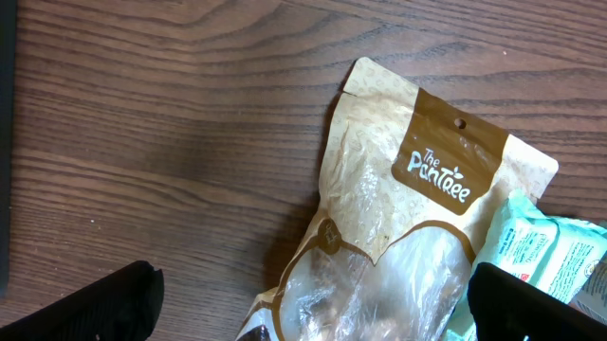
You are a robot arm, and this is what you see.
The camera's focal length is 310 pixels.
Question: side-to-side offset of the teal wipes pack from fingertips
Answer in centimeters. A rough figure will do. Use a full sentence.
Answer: The lateral offset of the teal wipes pack from the gripper fingertips is 15 cm right.

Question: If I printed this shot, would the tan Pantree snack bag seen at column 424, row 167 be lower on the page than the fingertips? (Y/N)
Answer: N.

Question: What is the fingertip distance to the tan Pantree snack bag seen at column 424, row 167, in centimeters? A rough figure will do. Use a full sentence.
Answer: From the end effector fingertips to the tan Pantree snack bag it is 12 cm.

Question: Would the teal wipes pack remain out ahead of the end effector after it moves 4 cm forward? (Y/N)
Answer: Y

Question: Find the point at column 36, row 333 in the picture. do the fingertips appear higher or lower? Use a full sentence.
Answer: The fingertips are higher in the picture.

